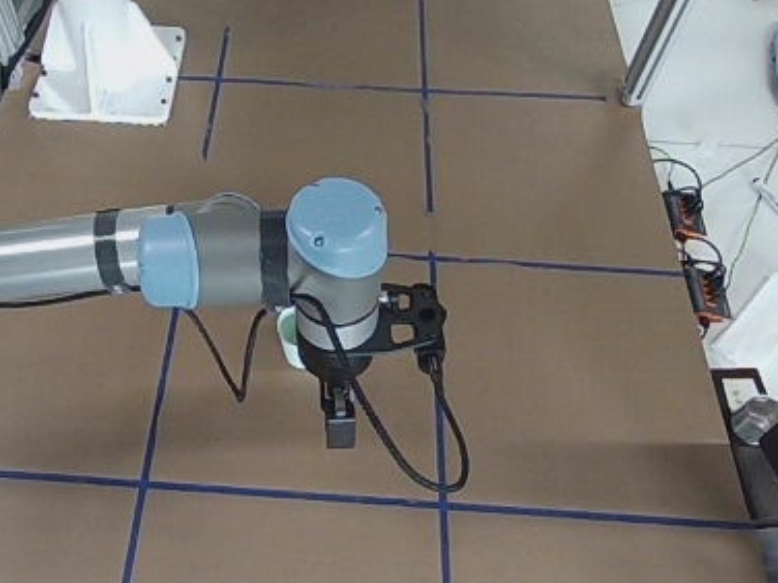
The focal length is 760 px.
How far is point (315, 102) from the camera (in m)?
1.45
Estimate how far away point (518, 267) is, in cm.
122.6
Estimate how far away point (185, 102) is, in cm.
144.3
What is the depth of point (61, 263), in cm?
71.3
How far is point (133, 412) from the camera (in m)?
1.08
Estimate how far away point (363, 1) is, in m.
1.62
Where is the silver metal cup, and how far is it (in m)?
(752, 418), 1.083 m
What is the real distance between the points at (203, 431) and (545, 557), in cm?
47.4
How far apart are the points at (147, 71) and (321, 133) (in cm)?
35.9
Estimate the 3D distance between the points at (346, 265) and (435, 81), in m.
1.00
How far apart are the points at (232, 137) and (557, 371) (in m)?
0.69
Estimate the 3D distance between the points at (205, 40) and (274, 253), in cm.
108.7
